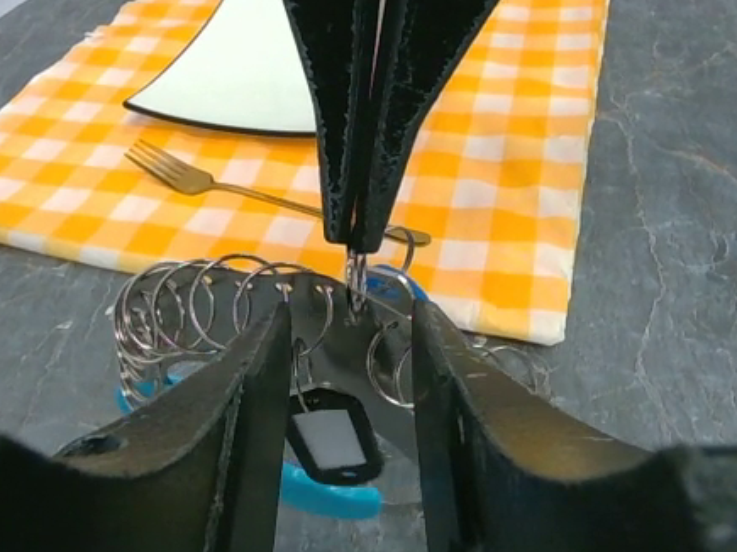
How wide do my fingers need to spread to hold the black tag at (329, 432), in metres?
0.022 metres.
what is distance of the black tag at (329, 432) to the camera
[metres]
0.169 metres.
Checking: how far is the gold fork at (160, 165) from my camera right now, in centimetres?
44.9 centimetres.
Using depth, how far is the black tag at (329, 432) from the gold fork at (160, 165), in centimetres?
32.4 centimetres.
